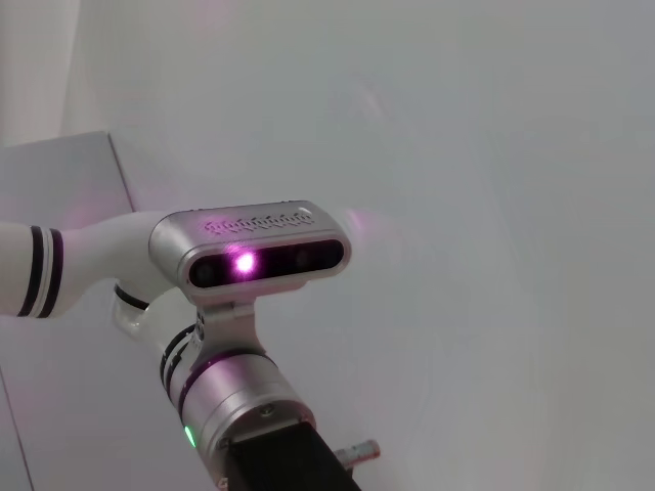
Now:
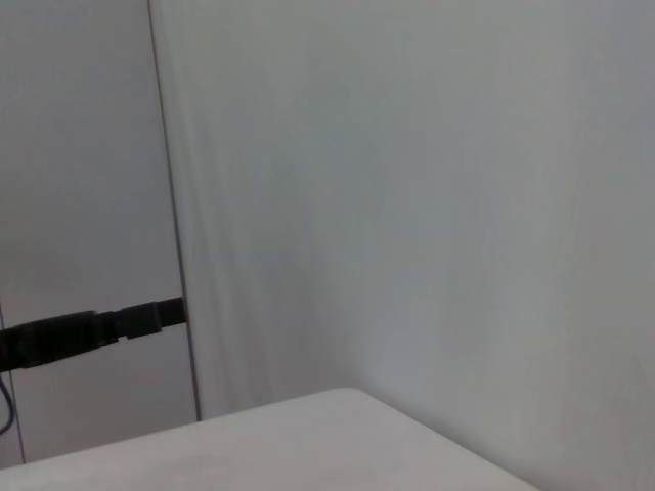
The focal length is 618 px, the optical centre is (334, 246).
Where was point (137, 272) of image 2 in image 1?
out of view
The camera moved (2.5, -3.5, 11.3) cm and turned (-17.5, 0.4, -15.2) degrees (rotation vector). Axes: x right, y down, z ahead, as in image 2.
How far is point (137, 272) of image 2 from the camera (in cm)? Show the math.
Same point in image 1: out of view, so can't triangulate
Estimated depth ~ 109.6 cm
